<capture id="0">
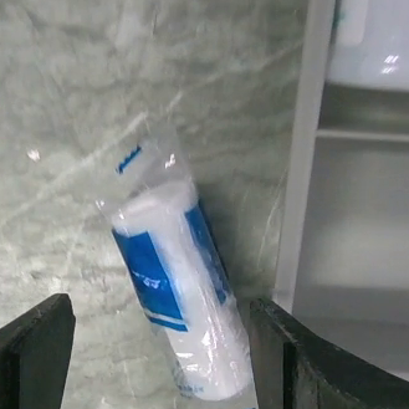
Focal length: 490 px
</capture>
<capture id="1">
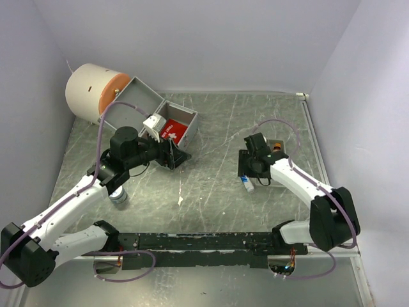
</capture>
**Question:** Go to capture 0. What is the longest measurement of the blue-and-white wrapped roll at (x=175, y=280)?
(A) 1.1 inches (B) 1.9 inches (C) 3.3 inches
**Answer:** (C)

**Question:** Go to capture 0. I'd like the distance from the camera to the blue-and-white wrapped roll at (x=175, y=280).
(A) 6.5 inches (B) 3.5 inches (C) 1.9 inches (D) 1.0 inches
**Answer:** (A)

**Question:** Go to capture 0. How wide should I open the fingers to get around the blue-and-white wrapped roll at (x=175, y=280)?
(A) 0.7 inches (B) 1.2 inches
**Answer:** (B)

